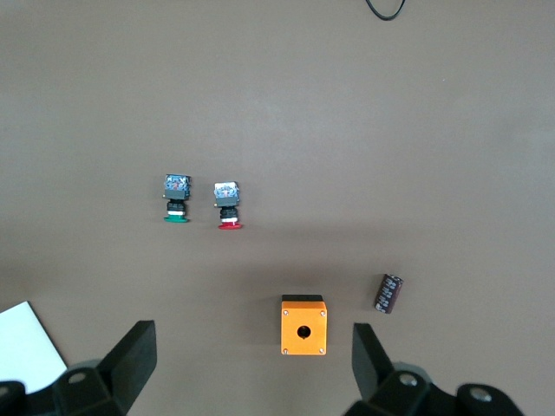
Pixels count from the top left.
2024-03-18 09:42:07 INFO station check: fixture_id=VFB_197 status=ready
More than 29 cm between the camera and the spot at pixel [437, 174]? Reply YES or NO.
YES

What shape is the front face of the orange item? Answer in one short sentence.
It is roughly square, with a round black hole in the middle.

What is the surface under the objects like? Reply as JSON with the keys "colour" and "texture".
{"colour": "greyish beige", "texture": "smooth and plain"}

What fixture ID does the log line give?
VFB_197

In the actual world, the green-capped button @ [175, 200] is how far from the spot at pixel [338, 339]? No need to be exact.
The green-capped button @ [175, 200] and the spot at pixel [338, 339] are 38 cm apart.

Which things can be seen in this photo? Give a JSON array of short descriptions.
["small switch-like part with a green cap", "small switch-like part with a red cap", "orange box with a black hole", "dark cylinder with pale markings", "white flat item at the left edge", "black cable at the top edge", "two black gripper fingers"]

